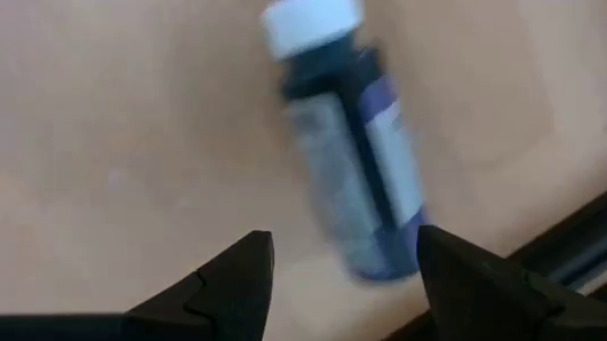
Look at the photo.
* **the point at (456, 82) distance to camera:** 13.9 centimetres
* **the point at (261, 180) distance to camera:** 13.3 centimetres
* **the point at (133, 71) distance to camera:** 11.6 centimetres
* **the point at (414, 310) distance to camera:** 16.4 centimetres
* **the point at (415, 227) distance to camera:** 12.2 centimetres
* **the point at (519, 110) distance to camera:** 14.9 centimetres
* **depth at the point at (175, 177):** 12.7 centimetres
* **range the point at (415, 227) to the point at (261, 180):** 5.6 centimetres
